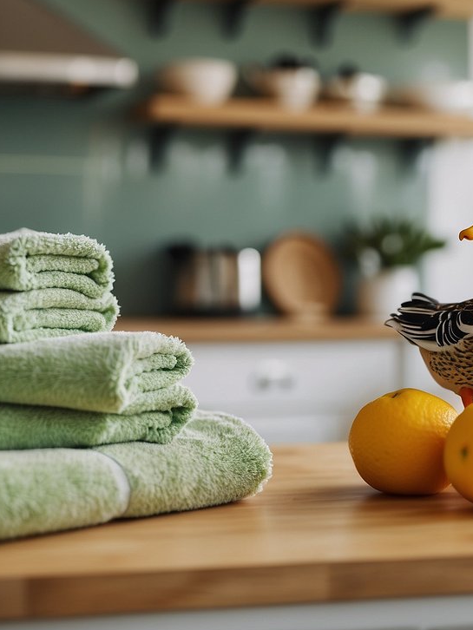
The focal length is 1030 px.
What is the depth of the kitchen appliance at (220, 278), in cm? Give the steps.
Opposite edges: (173, 278), (261, 278)
Physical span ≈ 28.9 cm
Span in the image = 261 − 173 = 88 px
Distance = focal length × physical span / span in the image = 1030 × 28.9 / 88 = 338.3 cm
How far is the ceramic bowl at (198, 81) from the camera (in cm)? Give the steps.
Opposite edges: (160, 79), (236, 82)
Physical span ≈ 24.4 cm
Span in the image = √((236 − 160)² + (82 − 79)²) = 76 px
Distance = focal length × physical span / span in the image = 1030 × 24.4 / 76 = 330.7 cm
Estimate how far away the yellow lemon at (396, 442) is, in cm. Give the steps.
Opposite edges: (347, 441), (445, 441)
Physical span ≈ 7.9 cm
Span in the image = 445 − 347 = 98 px
Distance = focal length × physical span / span in the image = 1030 × 7.9 / 98 = 83.0 cm
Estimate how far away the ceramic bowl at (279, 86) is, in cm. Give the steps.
Opposite edges: (247, 79), (320, 76)
Physical span ≈ 24.0 cm
Span in the image = √((320 − 247)² + (79 − 76)²) = 73 px
Distance = focal length × physical span / span in the image = 1030 × 24.0 / 73 = 338.6 cm
